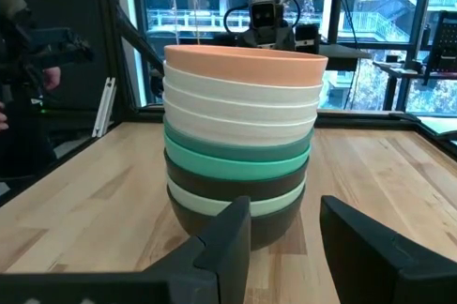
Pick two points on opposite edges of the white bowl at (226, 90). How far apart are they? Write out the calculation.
True size ≈ 12.7 cm
Edges: (165, 77), (318, 98)
Size in pixels = sqrt((318 - 165)^2 + (98 - 77)^2) = 154 px
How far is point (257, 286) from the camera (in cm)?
30.3
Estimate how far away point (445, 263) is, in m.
0.062
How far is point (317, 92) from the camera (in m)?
0.259
